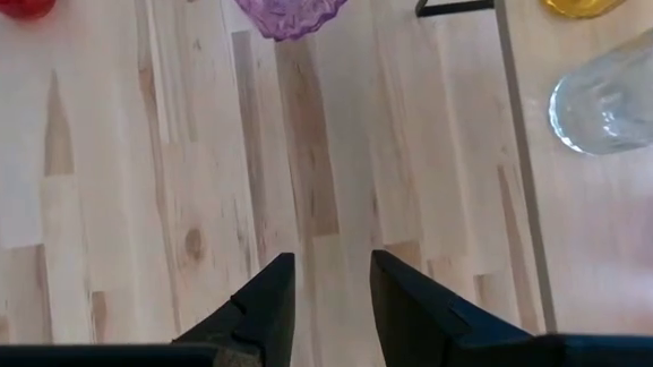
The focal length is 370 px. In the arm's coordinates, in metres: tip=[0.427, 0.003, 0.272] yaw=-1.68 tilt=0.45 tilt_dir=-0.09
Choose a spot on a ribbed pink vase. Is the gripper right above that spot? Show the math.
Ribbed pink vase: pixel (288, 18)
Where the gripper would land: (312, 247)
Error right in the picture ≈ -0.019 m
Error up in the picture ≈ 0.133 m
Picture right, in the arm's axes = (cos(yaw), sin(yaw)) = (cos(-1.68), sin(-1.68)) = (-0.109, -0.994)
Picture up, in the arm's axes = (-sin(yaw), cos(yaw)) = (0.994, -0.109)
Move = error right · picture right + error up · picture up = -0.019 · (-0.109, -0.994) + 0.133 · (0.994, -0.109) = (0.134, 0.004) m
New position = tip + move = (0.427, 0.003) + (0.134, 0.004) = (0.561, 0.007) m
Length of the move = √(0.134² + 0.004²) = 0.134 m
Lined up (within 0.02 m)? 0.134 ≥ 0.02, so no
